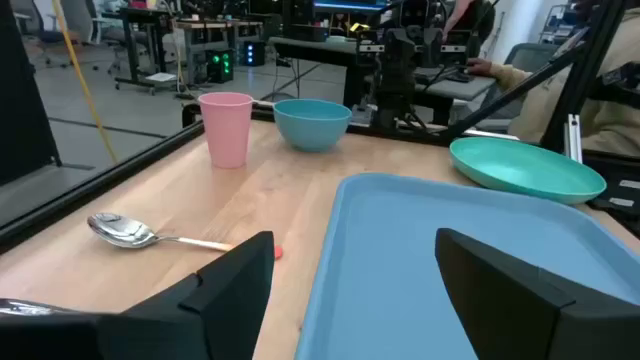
**Question:** displacement to the tray @ (381,315), fingertip origin, gripper axes
Use millimeters.
**Answer:** Looks like 43 millimetres right, 158 millimetres down and 139 millimetres forward.

**Question:** Side of the spoon @ (118,229) with respect to the end effector: left or right?
**Answer:** Going by the photo, left.

**Question:** In the approach direction, what's the distance between the fingertips and the spoon @ (118,229)? Use millimeters.
**Answer:** Roughly 203 millimetres ahead of the tips.

**Question:** Estimate the distance from the fingertips to the cup @ (225,106). Use millimeters.
**Answer:** My estimate: 421 millimetres.

